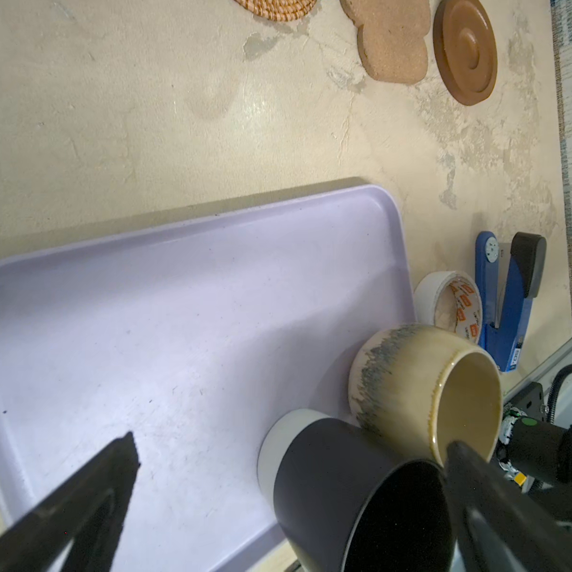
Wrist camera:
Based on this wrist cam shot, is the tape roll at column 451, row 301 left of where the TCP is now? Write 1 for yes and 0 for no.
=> 0
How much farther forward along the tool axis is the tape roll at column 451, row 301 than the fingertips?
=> 9.6 in along the approach axis.
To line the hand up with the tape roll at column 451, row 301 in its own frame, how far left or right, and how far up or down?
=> To line the gripper up with the tape roll at column 451, row 301 in its own frame, it should move 7.3 in to the right and 3.8 in down.
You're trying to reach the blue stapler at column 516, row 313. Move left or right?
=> Right, as far as I can tell.
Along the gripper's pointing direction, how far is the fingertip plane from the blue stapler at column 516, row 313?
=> 9.1 in along the approach axis.
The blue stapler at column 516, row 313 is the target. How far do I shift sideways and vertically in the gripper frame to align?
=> Move 10.0 in to the right and 4.0 in down.
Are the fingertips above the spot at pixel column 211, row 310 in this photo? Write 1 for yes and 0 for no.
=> 0.
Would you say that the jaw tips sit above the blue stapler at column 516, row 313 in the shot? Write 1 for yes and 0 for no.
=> 0.
